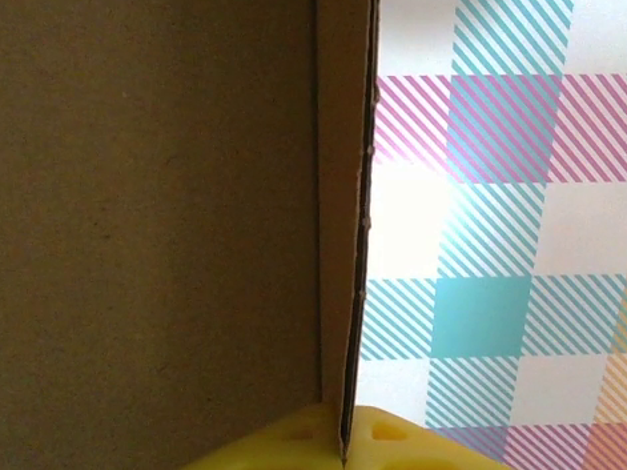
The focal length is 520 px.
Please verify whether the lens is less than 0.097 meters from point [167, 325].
no
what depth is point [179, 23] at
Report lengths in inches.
4.3
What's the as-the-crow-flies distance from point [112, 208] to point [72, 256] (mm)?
15
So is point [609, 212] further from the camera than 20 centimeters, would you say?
yes
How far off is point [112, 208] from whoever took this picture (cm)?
11.9
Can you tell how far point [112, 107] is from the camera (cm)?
11.4
